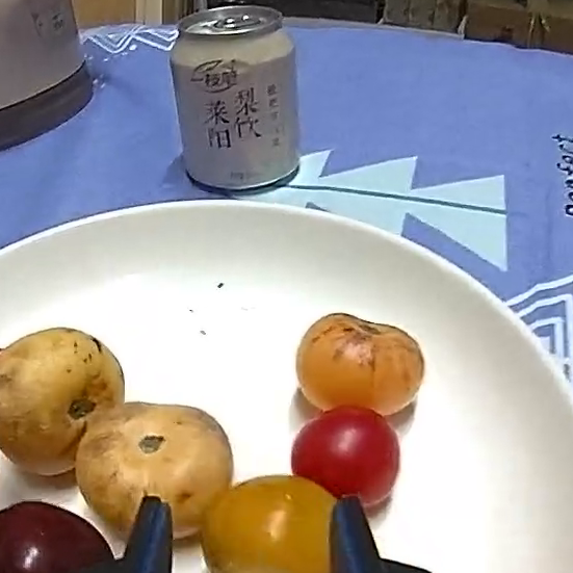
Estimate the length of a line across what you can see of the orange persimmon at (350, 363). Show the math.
Physical size ≈ 4.1 cm
Edges: (295, 359), (424, 369)
Apparent size = √((424 − 295)² + (369 − 359)²) = 129 px
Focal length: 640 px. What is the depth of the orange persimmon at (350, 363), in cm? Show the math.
Depth = focal length × physical size / apparent size = 640 × 4.1 / 129 = 20.3 cm
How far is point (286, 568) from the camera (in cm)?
14.5
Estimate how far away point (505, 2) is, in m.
1.07
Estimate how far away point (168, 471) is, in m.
0.17
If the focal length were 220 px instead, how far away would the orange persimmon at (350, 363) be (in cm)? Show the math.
Depth = focal length × physical size / apparent size = 220 × 4.1 / 129 = 7.0 cm
